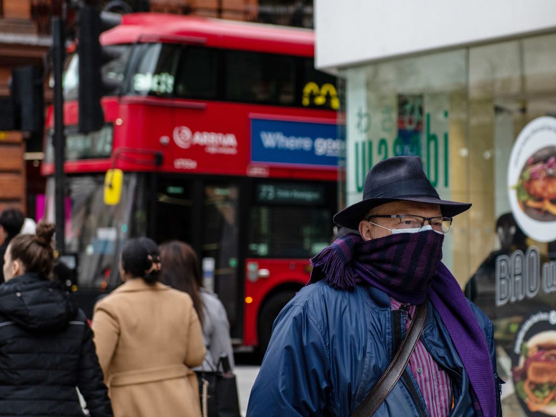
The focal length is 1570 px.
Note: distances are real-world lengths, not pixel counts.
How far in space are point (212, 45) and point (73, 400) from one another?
1580 centimetres

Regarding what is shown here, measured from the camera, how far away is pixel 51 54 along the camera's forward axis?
54.0 ft

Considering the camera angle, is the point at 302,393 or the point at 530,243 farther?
the point at 530,243

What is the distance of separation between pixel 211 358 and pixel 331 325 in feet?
19.0

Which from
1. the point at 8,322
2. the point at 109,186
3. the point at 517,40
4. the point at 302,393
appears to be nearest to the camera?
the point at 302,393

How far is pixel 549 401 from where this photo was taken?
1145cm

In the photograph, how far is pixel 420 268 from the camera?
14.4ft

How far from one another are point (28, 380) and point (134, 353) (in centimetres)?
152

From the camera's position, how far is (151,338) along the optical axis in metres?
8.63

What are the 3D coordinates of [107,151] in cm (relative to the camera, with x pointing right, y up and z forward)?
(-232, 78, 2144)

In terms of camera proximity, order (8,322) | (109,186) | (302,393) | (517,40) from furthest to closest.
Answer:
1. (109,186)
2. (517,40)
3. (8,322)
4. (302,393)

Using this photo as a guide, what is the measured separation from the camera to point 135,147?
21.1 meters

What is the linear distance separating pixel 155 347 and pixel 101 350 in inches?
18.0

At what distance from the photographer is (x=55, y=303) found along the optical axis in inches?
286

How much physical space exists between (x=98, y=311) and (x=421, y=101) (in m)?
5.68

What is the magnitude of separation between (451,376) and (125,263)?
4618 millimetres

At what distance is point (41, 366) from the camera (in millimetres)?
7150

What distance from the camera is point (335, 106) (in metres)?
24.3

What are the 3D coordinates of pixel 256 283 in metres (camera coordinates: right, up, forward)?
(-0.31, -1.07, 22.39)

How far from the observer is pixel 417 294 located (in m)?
4.52

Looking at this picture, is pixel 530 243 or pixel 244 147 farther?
pixel 244 147

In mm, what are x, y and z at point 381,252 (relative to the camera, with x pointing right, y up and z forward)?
(292, -124, 4445)

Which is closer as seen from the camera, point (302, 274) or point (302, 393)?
point (302, 393)
